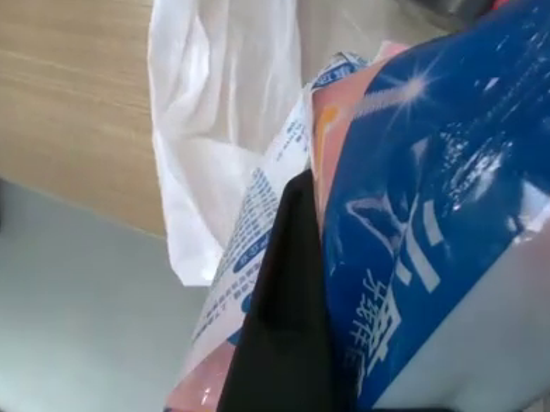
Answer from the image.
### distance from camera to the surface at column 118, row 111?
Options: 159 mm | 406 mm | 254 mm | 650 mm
406 mm

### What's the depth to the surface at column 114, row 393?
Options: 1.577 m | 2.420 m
1.577 m

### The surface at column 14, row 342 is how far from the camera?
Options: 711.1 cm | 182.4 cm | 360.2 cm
182.4 cm

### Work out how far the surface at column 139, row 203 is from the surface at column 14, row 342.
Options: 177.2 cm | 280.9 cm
177.2 cm

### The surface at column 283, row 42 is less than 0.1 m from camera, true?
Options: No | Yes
No

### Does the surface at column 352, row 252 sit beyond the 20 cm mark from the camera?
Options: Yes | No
No

